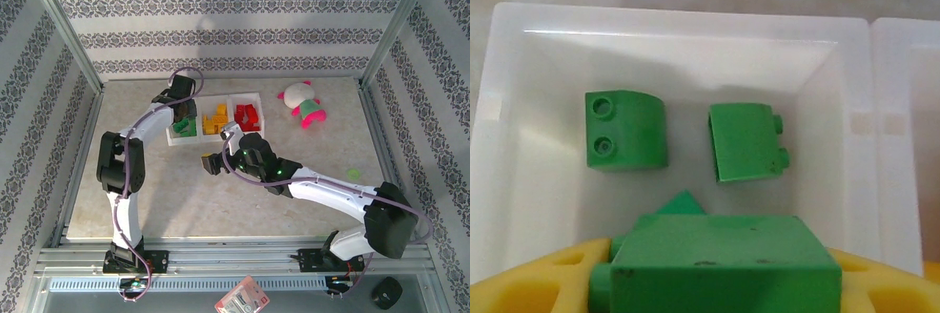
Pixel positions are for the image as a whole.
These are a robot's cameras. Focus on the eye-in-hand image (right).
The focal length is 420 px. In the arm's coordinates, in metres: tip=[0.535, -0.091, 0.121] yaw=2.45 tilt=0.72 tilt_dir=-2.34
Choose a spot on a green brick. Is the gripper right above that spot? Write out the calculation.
Green brick: at (727, 275)
Going straight down, the gripper lands at: (712, 266)
Offset right in the image ~ 0.000 m
Offset up in the image ~ 0.001 m
Image right, in the arm's axes = (cos(yaw), sin(yaw)) = (cos(2.45), sin(2.45)) = (-0.770, 0.638)
Image up, in the arm's axes = (-sin(yaw), cos(yaw)) = (-0.638, -0.770)
Move = offset right * image right + offset up * image up = 0.000 * (-0.770, 0.638) + 0.001 * (-0.638, -0.770) = (-0.001, -0.001) m
Target = tip + move = (0.535, -0.091) + (-0.001, -0.001) = (0.534, -0.092) m
Length of the move = sqrt((-0.001)**2 + (-0.001)**2) = 0.001 m
Lined up (within 0.02 m)? 0.001 < 0.02, so yes
